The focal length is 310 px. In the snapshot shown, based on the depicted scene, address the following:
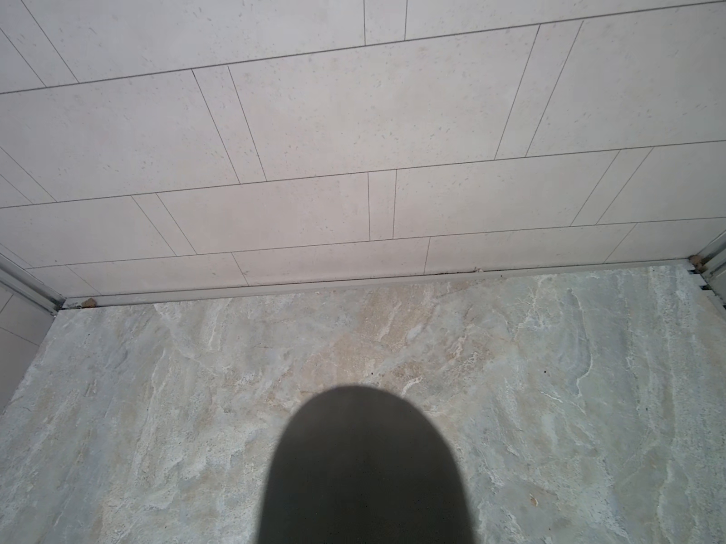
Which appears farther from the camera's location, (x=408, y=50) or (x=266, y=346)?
(x=266, y=346)

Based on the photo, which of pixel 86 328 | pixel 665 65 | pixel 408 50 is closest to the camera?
pixel 408 50

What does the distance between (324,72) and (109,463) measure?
547 millimetres

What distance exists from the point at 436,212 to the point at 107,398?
576 mm

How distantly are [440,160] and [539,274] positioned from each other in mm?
280

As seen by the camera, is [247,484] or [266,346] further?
[266,346]

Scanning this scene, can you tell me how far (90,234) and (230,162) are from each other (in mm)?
283

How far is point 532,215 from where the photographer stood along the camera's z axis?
483 mm

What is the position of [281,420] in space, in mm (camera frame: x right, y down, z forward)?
(-117, 199, 419)

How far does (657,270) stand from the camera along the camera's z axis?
1.760 feet

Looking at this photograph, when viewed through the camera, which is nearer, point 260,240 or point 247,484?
point 247,484

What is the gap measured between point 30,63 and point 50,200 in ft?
0.632

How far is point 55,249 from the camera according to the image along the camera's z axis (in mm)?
478

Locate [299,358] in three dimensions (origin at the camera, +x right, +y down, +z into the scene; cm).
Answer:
(-10.1, 12.9, 47.0)

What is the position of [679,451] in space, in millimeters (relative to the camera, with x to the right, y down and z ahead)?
(385, 205, 388)

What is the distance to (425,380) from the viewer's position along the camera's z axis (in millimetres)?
446

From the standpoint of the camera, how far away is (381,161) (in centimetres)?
40.0

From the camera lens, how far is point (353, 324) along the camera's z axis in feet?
1.642

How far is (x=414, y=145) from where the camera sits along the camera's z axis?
38.5 cm

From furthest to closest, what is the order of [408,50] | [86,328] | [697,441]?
[86,328] > [697,441] > [408,50]

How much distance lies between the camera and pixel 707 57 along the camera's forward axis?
334 millimetres

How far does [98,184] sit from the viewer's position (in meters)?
0.396

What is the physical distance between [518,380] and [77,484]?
0.629 metres
